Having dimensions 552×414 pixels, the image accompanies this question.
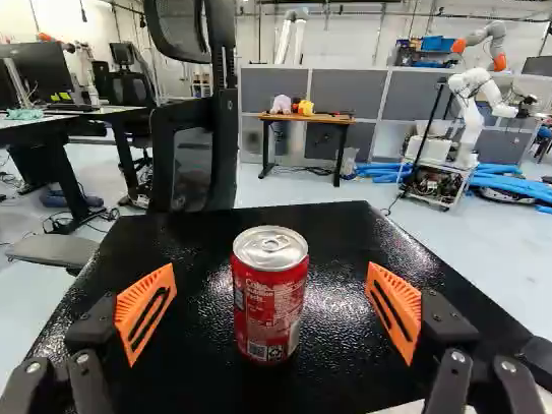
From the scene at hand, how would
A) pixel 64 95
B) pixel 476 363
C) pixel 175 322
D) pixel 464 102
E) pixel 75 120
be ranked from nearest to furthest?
pixel 476 363, pixel 175 322, pixel 75 120, pixel 64 95, pixel 464 102

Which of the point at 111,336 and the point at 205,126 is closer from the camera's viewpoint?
the point at 111,336

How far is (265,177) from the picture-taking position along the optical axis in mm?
3048

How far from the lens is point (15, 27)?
15.601ft

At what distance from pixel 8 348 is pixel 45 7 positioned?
25.208 feet

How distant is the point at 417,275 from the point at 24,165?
11.613 feet

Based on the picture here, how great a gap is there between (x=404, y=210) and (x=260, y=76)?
2.149 m

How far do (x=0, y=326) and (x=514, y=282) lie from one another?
9.257 feet

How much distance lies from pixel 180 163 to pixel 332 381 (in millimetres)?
504

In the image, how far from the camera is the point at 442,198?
7.787 feet

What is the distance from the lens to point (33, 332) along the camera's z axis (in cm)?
101.3

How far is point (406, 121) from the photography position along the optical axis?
9.589ft

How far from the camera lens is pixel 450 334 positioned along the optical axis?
0.369ft

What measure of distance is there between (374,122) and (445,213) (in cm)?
129.5

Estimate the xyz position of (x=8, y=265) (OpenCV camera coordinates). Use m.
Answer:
(-1.634, 0.359, 1.383)

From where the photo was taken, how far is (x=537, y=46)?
19.396 ft

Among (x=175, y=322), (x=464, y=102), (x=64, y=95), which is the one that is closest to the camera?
(x=175, y=322)

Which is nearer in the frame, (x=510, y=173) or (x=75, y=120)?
(x=75, y=120)

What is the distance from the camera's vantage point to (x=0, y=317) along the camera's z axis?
1062mm

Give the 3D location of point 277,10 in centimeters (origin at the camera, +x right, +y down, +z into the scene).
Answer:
(1.8, -476.4, 606.4)

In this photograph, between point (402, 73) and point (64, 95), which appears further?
point (402, 73)

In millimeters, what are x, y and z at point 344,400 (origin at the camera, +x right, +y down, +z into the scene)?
(51, 145, 177)

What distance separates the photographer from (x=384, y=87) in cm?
277.9
